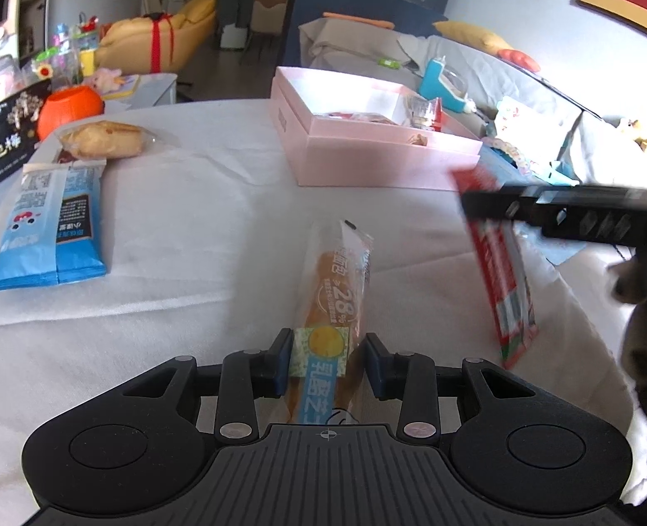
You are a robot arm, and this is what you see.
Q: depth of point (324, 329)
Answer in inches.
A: 5.1
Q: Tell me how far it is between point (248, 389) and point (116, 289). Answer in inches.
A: 5.4
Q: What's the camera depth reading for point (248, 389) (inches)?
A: 3.0
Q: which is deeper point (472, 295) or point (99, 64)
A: point (99, 64)
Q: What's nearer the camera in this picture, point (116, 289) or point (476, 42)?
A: point (116, 289)
